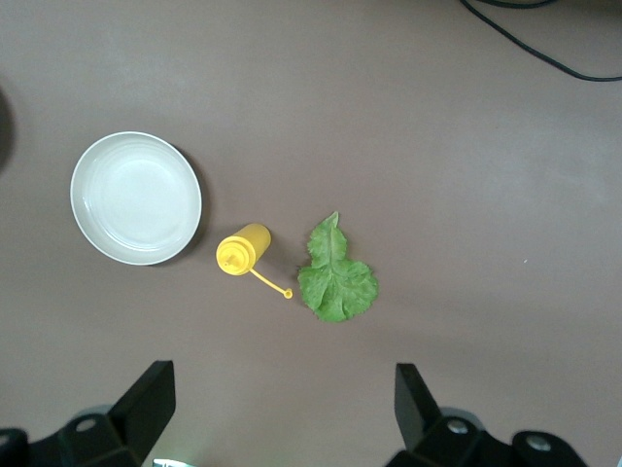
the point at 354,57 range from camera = 54 centimeters.
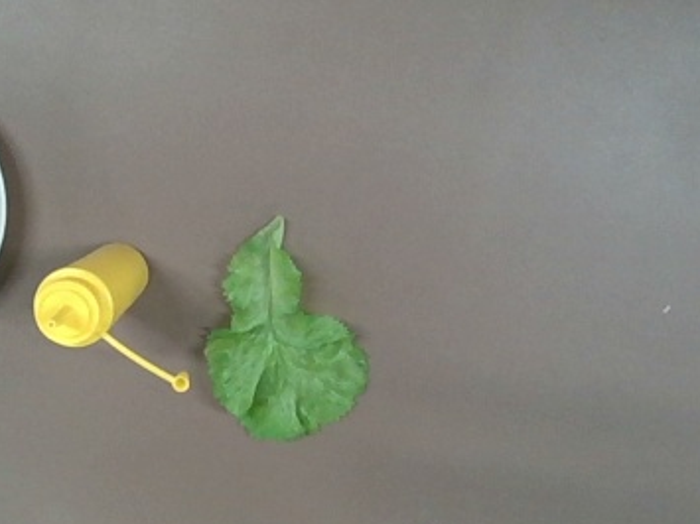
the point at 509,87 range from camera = 57 centimeters.
